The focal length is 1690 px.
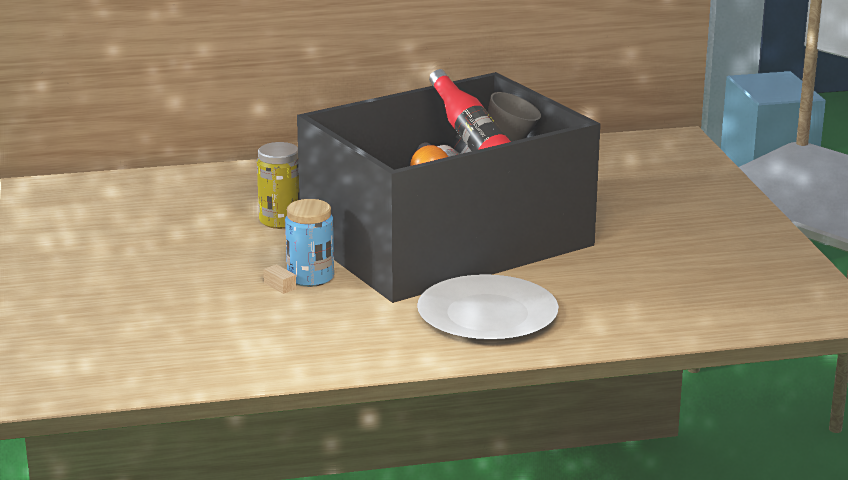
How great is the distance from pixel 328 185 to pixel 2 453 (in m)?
1.262

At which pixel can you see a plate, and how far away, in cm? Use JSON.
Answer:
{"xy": [487, 306], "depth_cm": 264.3}

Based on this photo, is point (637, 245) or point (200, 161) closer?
point (637, 245)

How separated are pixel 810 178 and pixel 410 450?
1.100 metres

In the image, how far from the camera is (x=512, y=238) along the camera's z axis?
108.27 inches

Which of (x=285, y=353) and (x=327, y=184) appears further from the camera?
(x=327, y=184)

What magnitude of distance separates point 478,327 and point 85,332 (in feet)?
1.960

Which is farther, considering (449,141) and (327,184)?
(449,141)

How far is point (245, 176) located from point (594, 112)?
705mm

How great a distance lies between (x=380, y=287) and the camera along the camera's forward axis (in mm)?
2684

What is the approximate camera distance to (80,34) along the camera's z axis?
3050mm

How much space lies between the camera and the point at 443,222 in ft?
8.724

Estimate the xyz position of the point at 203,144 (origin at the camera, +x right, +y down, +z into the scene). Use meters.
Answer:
(-0.415, -0.180, 3.184)

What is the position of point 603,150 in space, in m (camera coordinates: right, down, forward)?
(0.344, -0.172, 3.246)

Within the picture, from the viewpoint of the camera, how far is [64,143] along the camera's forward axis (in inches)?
123.17

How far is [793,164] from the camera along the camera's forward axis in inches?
153.04

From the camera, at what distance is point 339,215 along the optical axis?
2.749 meters

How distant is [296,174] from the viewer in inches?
113.56
